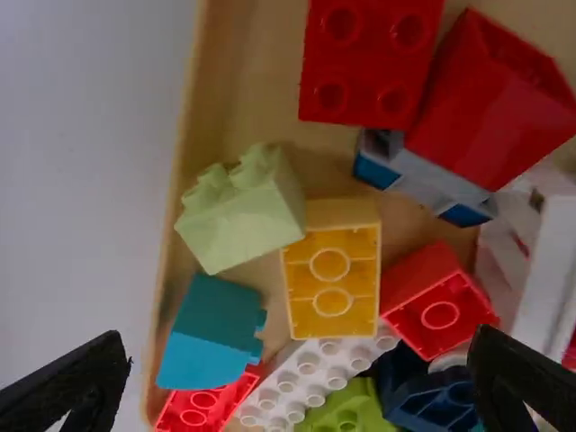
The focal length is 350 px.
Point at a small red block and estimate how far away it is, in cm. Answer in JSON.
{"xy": [439, 297], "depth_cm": 12.1}
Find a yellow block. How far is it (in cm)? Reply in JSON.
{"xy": [331, 293], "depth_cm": 12.3}
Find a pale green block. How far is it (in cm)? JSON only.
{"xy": [245, 211], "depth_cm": 9.7}
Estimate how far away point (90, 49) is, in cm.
10.8
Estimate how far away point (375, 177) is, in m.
0.11
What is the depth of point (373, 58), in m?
0.09
